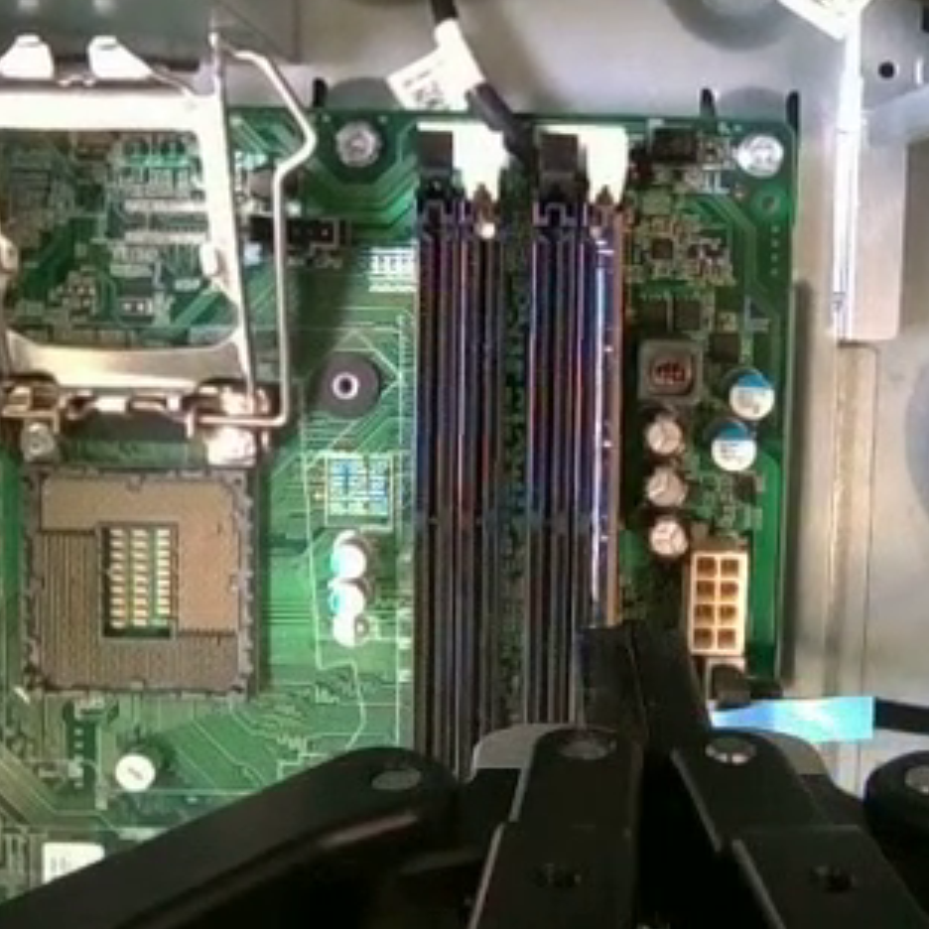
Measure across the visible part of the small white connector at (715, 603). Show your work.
Physical size ≈ 2.0 cm
Edge pixels: (713, 658), (719, 548)
Size in the image = √((719 - 713)² + (658 - 548)²) = 110 px
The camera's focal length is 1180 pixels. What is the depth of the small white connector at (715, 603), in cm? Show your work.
Depth = focal length × physical size / size in the image = 1180 × 2.0 / 110 = 21.5 cm
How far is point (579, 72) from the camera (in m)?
0.22
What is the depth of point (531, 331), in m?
0.21
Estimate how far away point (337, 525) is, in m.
0.22
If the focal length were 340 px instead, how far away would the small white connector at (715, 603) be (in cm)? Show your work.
Depth = focal length × physical size / size in the image = 340 × 2.0 / 110 = 6.2 cm
